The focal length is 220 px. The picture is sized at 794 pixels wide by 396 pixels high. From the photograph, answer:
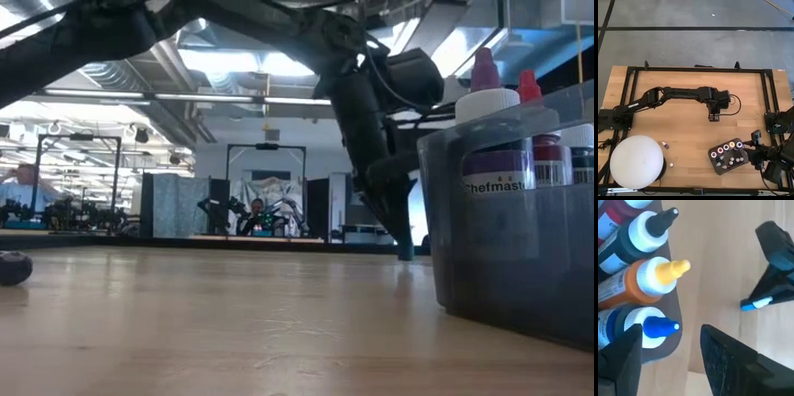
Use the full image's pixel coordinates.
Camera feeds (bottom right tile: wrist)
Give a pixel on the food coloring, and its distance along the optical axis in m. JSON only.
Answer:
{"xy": [634, 282], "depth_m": 0.159}

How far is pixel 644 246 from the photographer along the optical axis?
15.5cm

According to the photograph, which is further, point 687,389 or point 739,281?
point 739,281

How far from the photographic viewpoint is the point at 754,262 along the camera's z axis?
1.357 ft

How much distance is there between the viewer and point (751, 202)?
44.4cm

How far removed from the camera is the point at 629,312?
0.499 feet

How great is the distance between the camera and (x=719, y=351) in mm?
90

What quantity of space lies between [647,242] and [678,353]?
159 mm

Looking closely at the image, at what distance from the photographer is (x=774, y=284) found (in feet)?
1.08

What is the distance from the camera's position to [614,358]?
6.5 centimetres

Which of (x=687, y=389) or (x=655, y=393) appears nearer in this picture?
(x=655, y=393)

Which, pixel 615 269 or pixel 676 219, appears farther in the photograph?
pixel 676 219

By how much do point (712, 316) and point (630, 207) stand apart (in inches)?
7.86

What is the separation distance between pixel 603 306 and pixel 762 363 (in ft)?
0.55

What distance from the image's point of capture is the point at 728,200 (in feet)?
1.29

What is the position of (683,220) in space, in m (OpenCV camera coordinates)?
(-0.018, -0.110, 0.314)

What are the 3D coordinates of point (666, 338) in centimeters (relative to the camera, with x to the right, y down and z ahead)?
(-2.3, 3.2, 17.1)

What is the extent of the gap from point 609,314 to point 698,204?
0.25m
